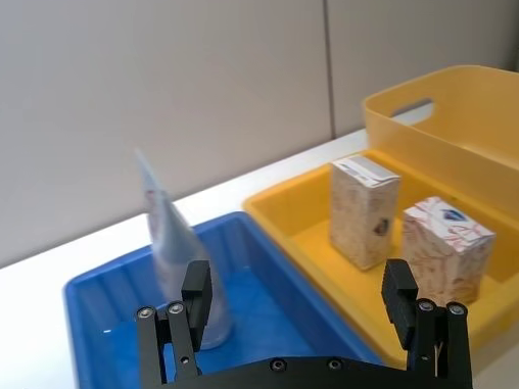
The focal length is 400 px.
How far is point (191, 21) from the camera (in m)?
0.460
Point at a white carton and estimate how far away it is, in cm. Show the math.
Pixel: (445, 246)
Edges: (403, 240), (486, 265)
Apparent span = √((486 − 403)² + (265 − 240)²) = 87 px
Physical span ≈ 6.5 cm
Distance from the camera = focal length × physical span / apparent span = 400 × 6.5 / 87 = 29.9 cm
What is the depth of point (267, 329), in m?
0.363
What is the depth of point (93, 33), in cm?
41.0
